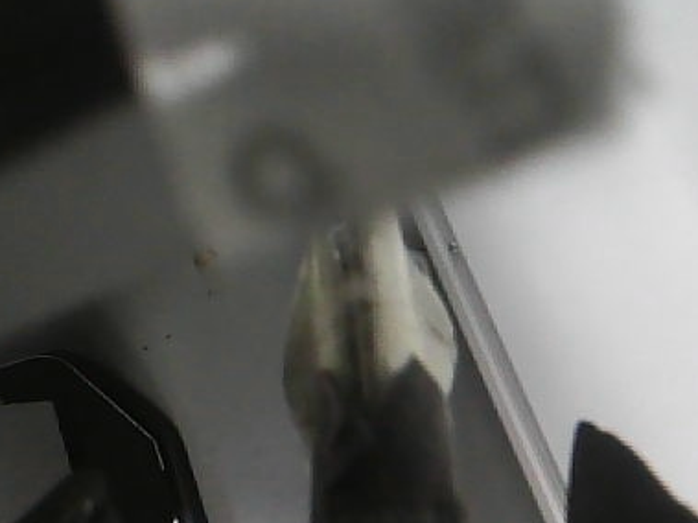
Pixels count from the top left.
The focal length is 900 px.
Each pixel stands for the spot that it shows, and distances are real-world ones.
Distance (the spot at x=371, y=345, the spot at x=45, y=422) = 745 millimetres
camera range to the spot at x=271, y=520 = 992 millimetres
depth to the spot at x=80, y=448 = 873 millimetres
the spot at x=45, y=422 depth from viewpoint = 814 millimetres
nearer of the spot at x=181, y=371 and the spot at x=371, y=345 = the spot at x=371, y=345
